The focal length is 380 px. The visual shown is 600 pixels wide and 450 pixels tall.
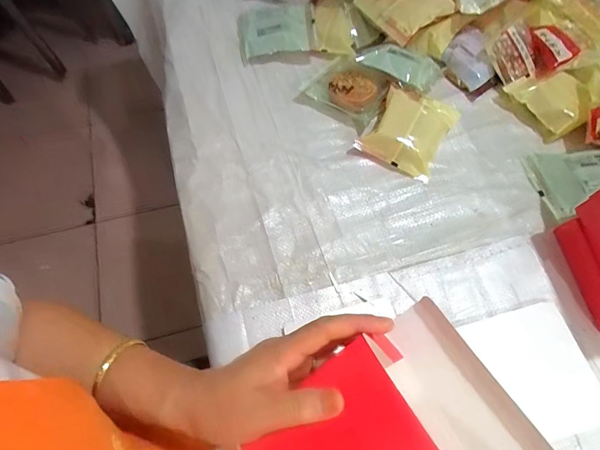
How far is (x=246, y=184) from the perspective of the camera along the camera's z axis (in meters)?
0.516

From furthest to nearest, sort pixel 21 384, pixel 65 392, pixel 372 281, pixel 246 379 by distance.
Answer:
1. pixel 372 281
2. pixel 246 379
3. pixel 65 392
4. pixel 21 384

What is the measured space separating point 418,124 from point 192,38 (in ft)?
1.601

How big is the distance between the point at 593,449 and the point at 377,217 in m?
0.327

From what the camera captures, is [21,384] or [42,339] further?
[42,339]

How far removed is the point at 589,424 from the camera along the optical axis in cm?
37.8

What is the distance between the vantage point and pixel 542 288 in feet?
1.466

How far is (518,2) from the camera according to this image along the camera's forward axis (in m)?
0.574

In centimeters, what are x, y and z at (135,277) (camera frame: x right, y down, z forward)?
(-59.5, 18.9, 137.6)

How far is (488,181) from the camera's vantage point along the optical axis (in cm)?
51.4

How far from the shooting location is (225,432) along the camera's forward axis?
0.843 feet

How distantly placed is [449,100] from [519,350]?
0.360m

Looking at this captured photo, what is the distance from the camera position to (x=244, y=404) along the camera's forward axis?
0.837ft

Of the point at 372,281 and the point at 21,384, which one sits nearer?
the point at 21,384

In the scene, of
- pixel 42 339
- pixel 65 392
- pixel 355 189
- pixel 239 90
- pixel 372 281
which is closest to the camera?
pixel 65 392

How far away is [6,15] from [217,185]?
1394 millimetres

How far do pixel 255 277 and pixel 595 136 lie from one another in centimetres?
47.9

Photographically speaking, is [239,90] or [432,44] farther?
[239,90]

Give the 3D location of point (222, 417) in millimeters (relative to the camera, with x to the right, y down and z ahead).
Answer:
(-52, 129, 256)

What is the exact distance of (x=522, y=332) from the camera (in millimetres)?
429

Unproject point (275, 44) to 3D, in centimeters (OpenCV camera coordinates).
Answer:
(-3.8, -28.6, 59.8)

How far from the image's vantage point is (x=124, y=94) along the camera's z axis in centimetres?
165.1

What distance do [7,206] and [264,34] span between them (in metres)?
1.518
